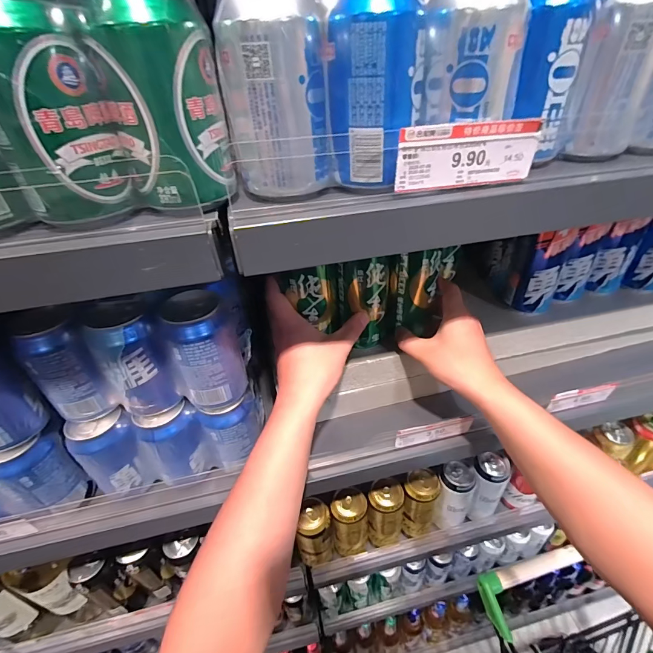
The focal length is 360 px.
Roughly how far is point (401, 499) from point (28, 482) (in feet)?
1.673

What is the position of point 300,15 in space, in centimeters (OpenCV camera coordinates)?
(-1.5, -17.9, 21.7)

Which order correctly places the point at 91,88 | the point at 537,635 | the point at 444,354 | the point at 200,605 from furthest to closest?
1. the point at 537,635
2. the point at 444,354
3. the point at 200,605
4. the point at 91,88

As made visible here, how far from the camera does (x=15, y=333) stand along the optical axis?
33.1 centimetres

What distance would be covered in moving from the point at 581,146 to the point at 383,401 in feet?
1.172

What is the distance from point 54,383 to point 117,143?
23.4cm

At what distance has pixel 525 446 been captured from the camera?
1.161 ft

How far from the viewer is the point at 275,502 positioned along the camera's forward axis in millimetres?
329

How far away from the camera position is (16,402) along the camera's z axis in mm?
347

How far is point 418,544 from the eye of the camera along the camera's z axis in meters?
0.702

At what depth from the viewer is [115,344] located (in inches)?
13.09

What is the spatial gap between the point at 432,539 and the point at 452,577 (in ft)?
1.121

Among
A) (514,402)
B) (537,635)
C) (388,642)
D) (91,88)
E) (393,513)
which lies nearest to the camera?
(91,88)

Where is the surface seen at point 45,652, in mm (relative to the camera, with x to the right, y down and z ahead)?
(-484, 564, 622)

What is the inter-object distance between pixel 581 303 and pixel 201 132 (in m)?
0.569

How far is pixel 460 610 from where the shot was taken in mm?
1050

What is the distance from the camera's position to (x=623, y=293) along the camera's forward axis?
0.550 metres

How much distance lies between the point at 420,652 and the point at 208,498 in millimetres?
1170

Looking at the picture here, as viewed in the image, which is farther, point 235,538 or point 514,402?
point 514,402

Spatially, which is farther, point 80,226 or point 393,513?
point 393,513

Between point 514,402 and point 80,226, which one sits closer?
point 80,226

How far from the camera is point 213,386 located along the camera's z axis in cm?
35.9

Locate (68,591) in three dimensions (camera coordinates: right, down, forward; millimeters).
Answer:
(-402, 416, 565)
